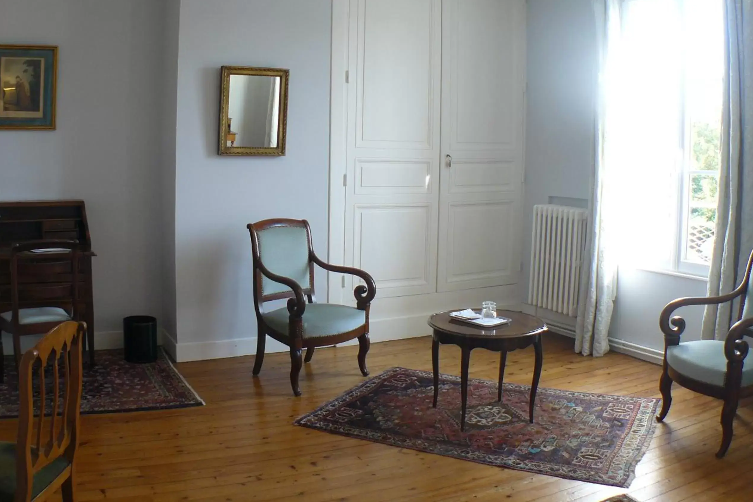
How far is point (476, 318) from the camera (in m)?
3.889
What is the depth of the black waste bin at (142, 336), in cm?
477.7
